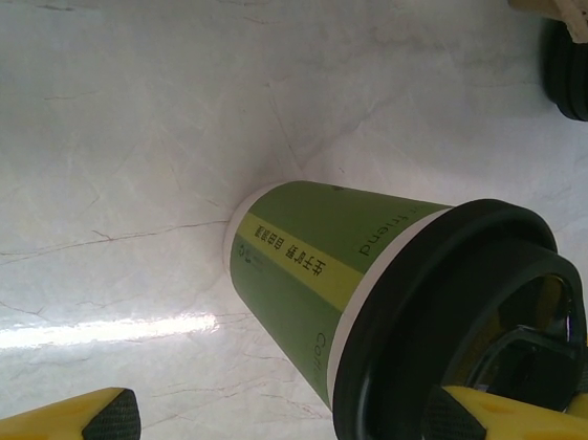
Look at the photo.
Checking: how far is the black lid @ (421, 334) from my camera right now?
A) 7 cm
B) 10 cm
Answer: B
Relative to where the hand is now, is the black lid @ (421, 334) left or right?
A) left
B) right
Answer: B
